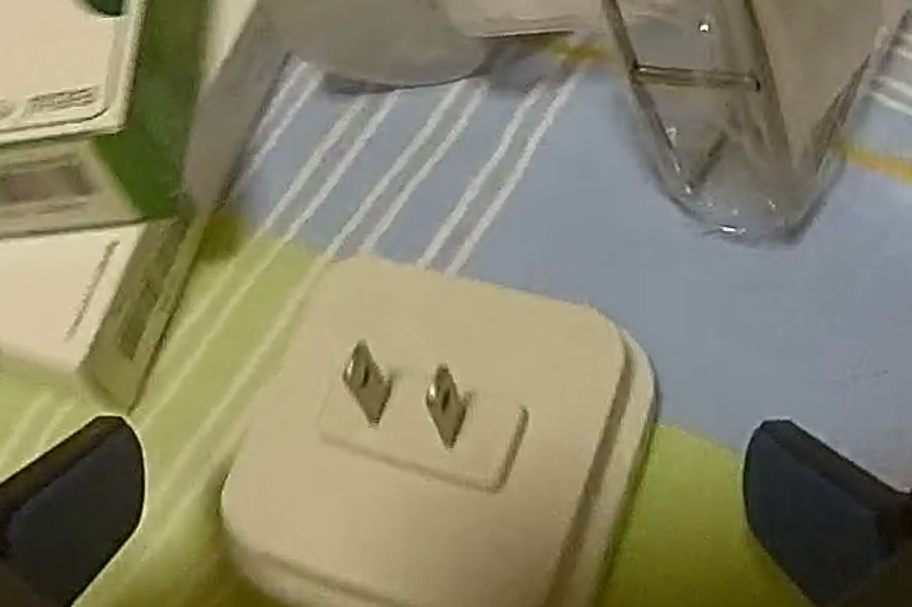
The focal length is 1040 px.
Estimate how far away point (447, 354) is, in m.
0.16
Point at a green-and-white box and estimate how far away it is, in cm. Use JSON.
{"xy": [41, 92], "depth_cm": 17.4}
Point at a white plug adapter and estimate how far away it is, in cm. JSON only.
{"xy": [436, 469], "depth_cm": 15.1}
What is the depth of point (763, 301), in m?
0.19
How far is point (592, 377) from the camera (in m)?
0.16
